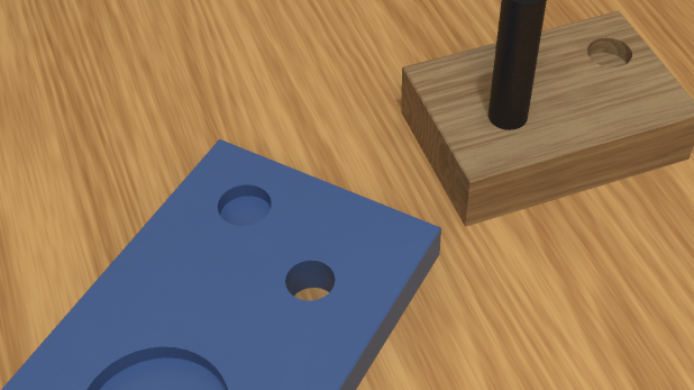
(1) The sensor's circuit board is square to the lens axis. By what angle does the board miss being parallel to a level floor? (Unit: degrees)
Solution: Approx. 41°
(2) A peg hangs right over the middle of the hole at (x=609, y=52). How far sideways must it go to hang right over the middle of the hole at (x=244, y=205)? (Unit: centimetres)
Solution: Approx. 13 cm
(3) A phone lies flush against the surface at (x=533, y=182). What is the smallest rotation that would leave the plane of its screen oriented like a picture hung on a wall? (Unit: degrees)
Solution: Approx. 0°
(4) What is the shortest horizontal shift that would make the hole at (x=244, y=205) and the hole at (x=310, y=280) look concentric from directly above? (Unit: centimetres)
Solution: Approx. 3 cm
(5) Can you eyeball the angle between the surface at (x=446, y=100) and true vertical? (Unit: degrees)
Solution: Approx. 90°
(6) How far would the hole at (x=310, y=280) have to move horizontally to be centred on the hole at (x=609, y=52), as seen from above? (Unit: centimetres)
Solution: Approx. 12 cm
